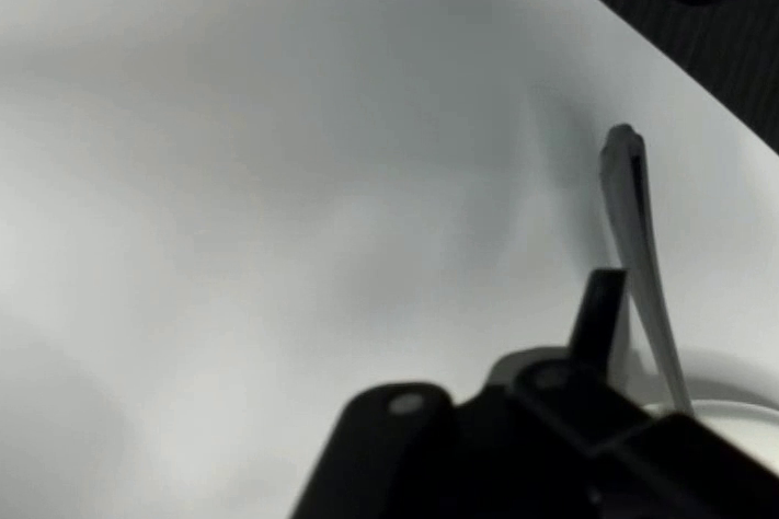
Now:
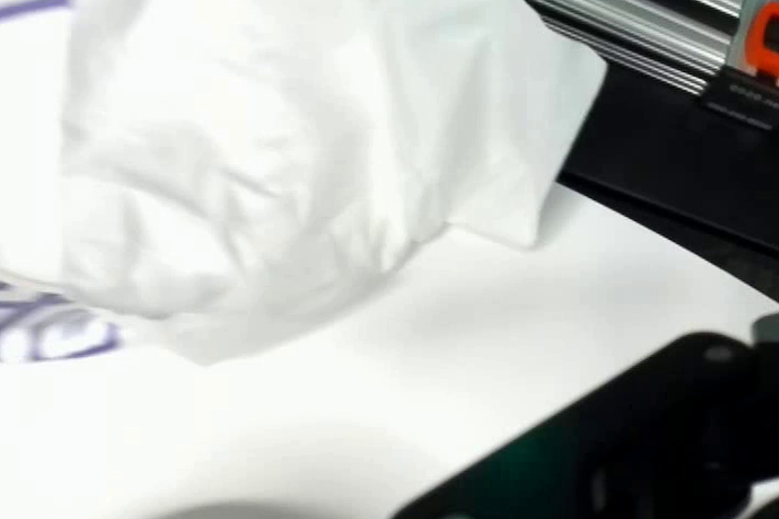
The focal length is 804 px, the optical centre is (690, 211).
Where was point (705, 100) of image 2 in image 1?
out of view
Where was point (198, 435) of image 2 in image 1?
out of view
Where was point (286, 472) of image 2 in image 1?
out of view
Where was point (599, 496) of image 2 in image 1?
on the gripper
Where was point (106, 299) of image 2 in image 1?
out of view
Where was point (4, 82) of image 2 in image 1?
out of view
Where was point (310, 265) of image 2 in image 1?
out of view
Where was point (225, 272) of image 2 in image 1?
out of view
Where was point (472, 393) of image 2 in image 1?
[92, 170]
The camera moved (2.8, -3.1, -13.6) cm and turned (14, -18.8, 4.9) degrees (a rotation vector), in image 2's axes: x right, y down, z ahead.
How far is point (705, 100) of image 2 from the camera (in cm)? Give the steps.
Same point in image 1: out of view, so can't triangulate
Estimated depth ≈ 35.3 cm
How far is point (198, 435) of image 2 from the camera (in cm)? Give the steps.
Same point in image 1: out of view, so can't triangulate
Estimated depth ≈ 28.4 cm
